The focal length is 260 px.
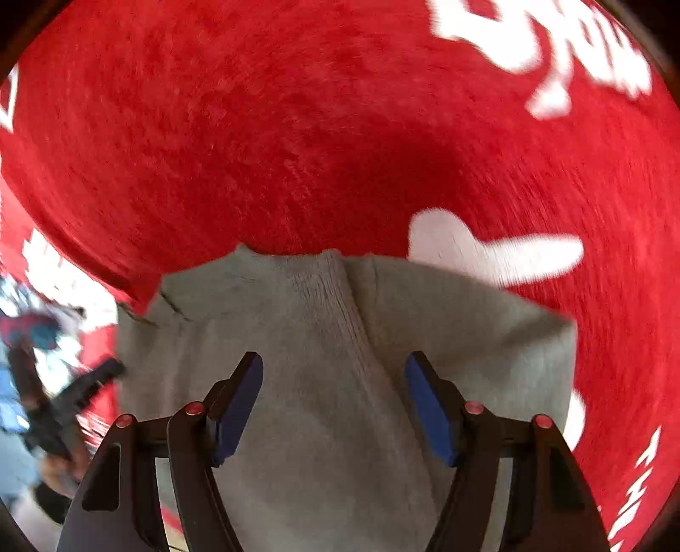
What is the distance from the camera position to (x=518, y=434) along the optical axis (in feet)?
0.22

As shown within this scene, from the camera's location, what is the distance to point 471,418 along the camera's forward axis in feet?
0.24

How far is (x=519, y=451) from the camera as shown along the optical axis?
6.3cm

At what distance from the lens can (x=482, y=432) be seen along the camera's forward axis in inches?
2.58

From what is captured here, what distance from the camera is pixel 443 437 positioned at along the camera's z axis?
0.241 feet
